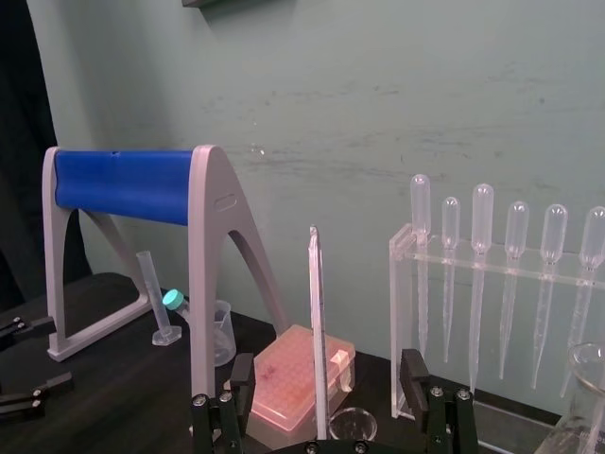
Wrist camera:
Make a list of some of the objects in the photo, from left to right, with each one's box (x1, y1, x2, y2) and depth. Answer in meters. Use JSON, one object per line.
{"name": "blue and white rack", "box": [43, 146, 289, 395], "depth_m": 0.323}
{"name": "clear plastic stick", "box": [137, 251, 182, 346], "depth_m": 0.528}
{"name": "clear plastic beaker", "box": [214, 300, 236, 367], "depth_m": 0.470}
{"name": "pink pipette tip box", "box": [247, 325, 355, 449], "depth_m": 0.323}
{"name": "small glass beaker", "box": [329, 408, 377, 441], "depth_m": 0.320}
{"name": "clear acrylic rack", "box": [389, 224, 605, 454], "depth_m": 0.333}
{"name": "plastic transfer pipette", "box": [410, 174, 431, 357], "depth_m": 0.287}
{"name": "plastic transfer pipette", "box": [441, 197, 460, 362], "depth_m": 0.289}
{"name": "plastic transfer pipette", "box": [469, 183, 493, 393], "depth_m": 0.270}
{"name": "clear plastic stick", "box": [469, 255, 484, 393], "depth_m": 0.300}
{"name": "plastic transfer pipette", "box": [499, 201, 529, 379], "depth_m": 0.267}
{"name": "plastic transfer pipette", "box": [531, 204, 568, 389], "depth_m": 0.252}
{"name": "clear plastic stick", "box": [531, 265, 554, 389], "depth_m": 0.282}
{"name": "clear plastic stick", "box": [561, 271, 594, 397], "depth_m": 0.264}

